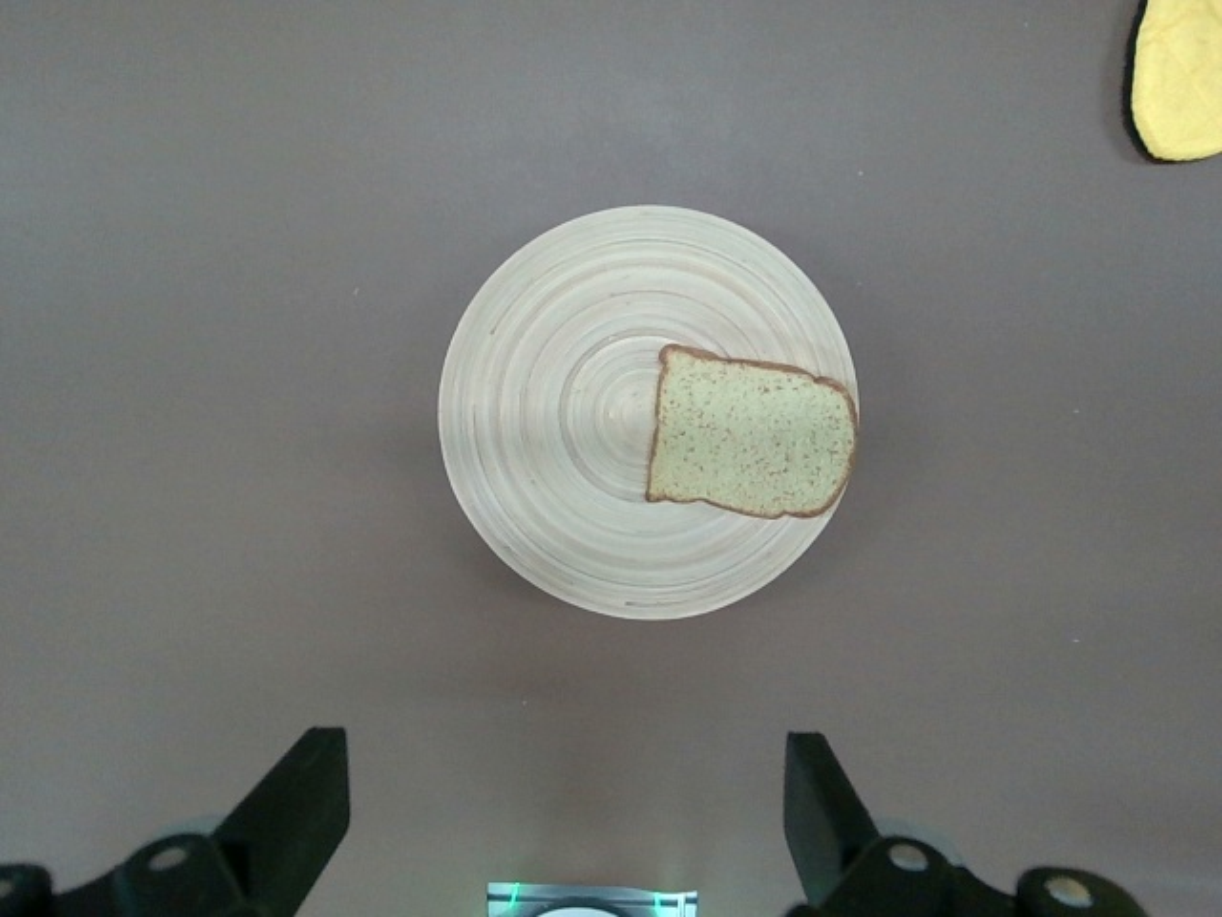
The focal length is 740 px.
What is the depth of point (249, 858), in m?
0.113
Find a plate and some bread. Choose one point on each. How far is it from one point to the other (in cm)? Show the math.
Plate: at (554, 440), depth ≈ 55.8 cm
Bread: at (751, 436), depth ≈ 52.1 cm
Difference in the image plane ≈ 14.1 cm
Depth difference = 55.8 − 52.1 = 3.7 cm
Distance = √(difference in the image plane² + depth difference²) = √(14.1² + 3.7²) = 14.6 cm
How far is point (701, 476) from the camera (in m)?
0.537
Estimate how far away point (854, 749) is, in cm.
63.2
